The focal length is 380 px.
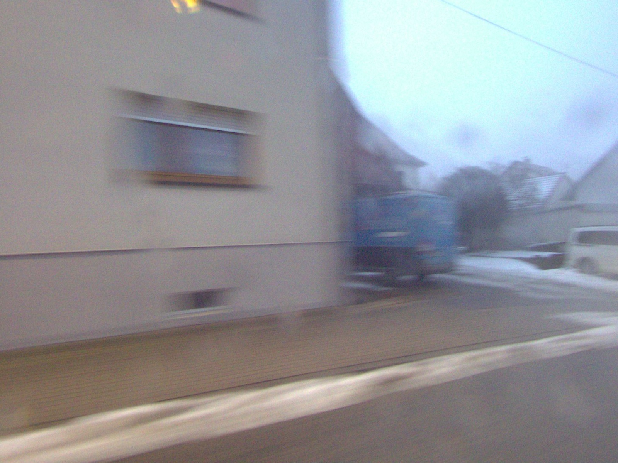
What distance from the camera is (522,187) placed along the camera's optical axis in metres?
15.3

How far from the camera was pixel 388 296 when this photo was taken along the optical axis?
8055 mm

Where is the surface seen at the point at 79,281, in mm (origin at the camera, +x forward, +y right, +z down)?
(5023, -2908, 609)

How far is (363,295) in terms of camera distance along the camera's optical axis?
8.66 metres

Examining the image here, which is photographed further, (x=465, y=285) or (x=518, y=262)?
(x=518, y=262)

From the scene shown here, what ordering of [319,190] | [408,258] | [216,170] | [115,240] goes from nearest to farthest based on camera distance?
[115,240] → [216,170] → [319,190] → [408,258]

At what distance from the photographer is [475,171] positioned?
17.4 metres

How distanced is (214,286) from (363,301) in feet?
12.7

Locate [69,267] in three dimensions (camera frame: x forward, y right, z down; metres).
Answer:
(4.96, -3.00, 0.44)

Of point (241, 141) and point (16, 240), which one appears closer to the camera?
point (16, 240)

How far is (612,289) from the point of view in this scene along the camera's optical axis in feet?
30.7

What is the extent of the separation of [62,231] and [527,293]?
919cm

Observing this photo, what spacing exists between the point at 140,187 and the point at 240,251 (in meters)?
1.70

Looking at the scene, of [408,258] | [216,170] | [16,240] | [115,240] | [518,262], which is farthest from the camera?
[518,262]

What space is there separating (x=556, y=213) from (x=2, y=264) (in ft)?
61.3

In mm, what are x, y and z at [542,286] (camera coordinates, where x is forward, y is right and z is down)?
(9975, 6346, 1431)

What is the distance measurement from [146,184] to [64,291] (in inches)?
66.1

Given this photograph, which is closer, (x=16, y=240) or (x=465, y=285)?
(x=16, y=240)

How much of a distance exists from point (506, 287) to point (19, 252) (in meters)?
10.1

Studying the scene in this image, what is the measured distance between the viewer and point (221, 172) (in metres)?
6.54

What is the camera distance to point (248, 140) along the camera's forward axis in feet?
21.3

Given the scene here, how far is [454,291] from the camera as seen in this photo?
891 centimetres

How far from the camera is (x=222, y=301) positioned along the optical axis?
6.03 meters
